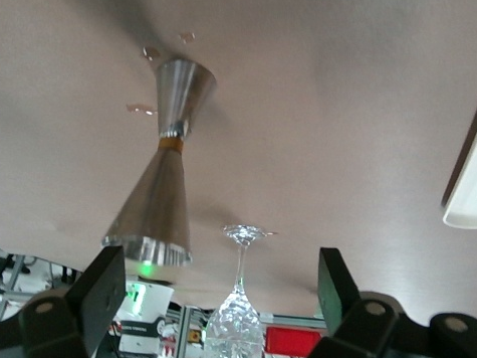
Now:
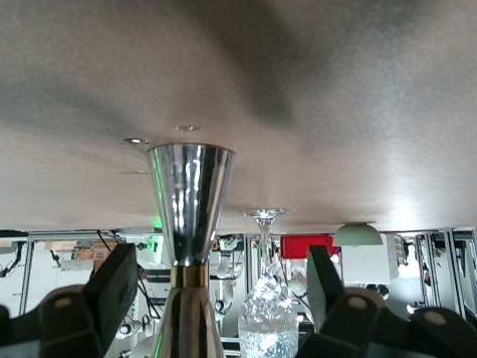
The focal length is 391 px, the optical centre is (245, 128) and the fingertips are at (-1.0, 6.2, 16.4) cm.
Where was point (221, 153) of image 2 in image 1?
[207, 78]
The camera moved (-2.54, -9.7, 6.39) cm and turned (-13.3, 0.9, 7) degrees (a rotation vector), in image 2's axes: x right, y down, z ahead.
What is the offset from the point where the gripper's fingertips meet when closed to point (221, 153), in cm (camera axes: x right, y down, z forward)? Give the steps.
Same point in image 1: (207, 78)
Lens distortion: small
With the camera's turn undone = (207, 78) rotated by (13.3, -0.9, -7) degrees = (186, -13)
Parallax in y = -13 - 153 = -166 px
Pixels from centre = -13 - 128 = -141 px
Depth = (focal length * move down - pixels from centre * move ahead) / parallax = (391 * (-9.7) - (-141) * 6.39) / (-166) = (-3792.7 - (-900.99)) / (-166) = -2891.71 / (-166) = 17.4 cm
Right of the camera = (x - centre x) * depth / focal length = (221 - 245) * 17.4 / 391 = -1.1 cm
Down from the camera = (y - centre y) * depth / focal length = (153 - 128) * 17.4 / 391 = 1.1 cm
Offset = (right, down, depth) - fingertips = (-1.1, 1.1, 17.4) - (-1.0, 6.2, 16.4) = (-0.1, -5.1, 1.0) cm
Between the fingers? no
